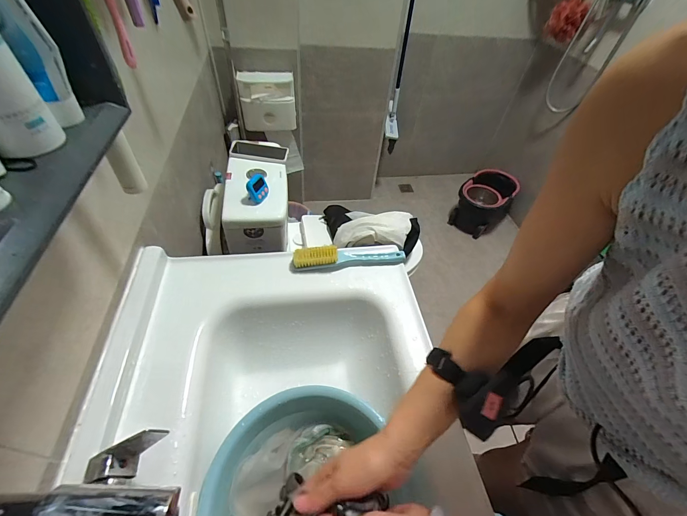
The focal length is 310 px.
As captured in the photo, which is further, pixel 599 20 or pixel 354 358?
pixel 599 20

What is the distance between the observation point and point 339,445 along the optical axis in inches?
19.20

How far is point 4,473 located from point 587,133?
1.906 feet

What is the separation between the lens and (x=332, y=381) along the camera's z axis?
632mm

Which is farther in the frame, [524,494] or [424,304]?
[424,304]

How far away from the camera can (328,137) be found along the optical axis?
1718 mm

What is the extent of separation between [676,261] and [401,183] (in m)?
2.188

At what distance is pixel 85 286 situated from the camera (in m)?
0.410

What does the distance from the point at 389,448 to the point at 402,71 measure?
2347mm

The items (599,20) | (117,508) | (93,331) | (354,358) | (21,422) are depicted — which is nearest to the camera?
(117,508)

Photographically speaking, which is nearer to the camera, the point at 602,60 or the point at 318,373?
the point at 318,373

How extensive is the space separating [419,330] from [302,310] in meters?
0.223

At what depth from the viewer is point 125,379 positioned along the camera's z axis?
1.561 ft

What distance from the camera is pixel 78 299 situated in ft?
1.305

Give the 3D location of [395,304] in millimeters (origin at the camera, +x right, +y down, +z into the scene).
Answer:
(101, 89, 590)

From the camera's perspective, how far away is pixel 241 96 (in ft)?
4.027

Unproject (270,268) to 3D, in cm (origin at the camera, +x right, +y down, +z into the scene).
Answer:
(-14.5, 2.0, 61.3)

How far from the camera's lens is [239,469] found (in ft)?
1.519

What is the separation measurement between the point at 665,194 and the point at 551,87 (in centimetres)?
201.0

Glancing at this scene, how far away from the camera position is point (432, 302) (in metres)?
1.607

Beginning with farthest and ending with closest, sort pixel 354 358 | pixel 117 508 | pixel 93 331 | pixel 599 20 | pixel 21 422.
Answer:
pixel 599 20 > pixel 354 358 > pixel 93 331 > pixel 21 422 > pixel 117 508

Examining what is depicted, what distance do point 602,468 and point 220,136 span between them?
55.38 inches

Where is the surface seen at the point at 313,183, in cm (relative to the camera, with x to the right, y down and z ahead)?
(-17.9, -44.7, 184.3)
